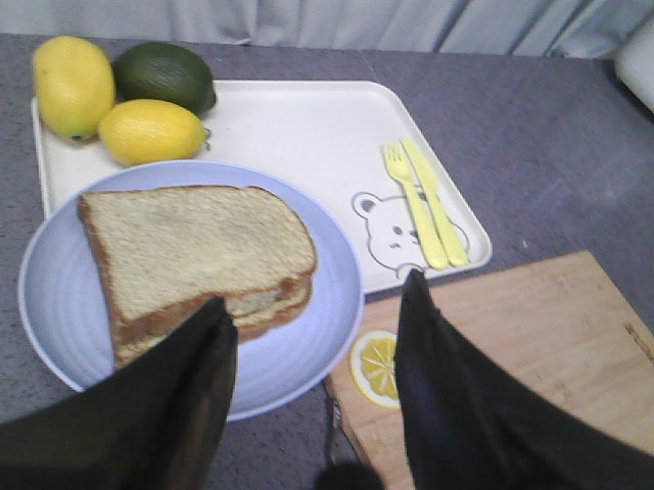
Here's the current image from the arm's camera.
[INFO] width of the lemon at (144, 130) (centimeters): 5
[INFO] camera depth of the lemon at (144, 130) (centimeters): 39
